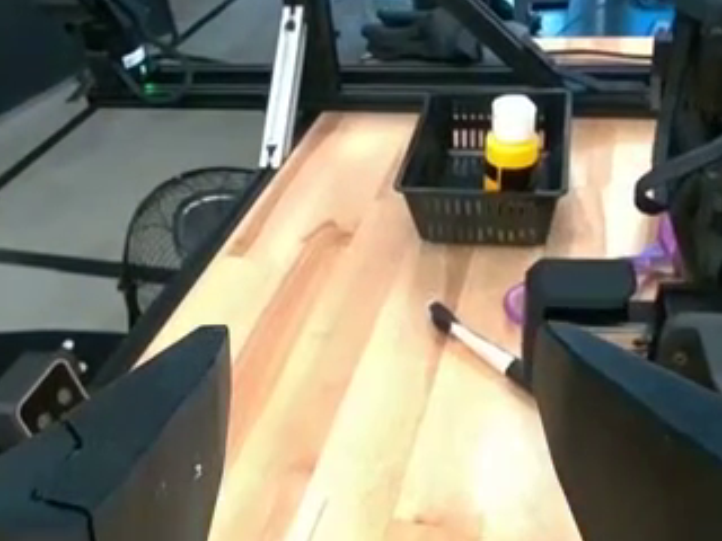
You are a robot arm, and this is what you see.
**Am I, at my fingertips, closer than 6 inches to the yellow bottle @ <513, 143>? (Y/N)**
N

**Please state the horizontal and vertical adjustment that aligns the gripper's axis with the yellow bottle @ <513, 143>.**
right: 4.0 inches / down: 2.0 inches

